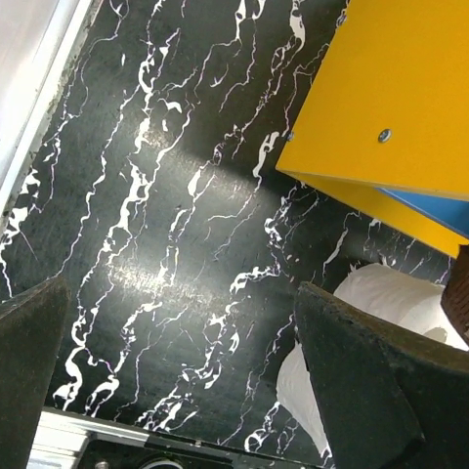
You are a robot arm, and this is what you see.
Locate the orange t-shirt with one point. Not in frame.
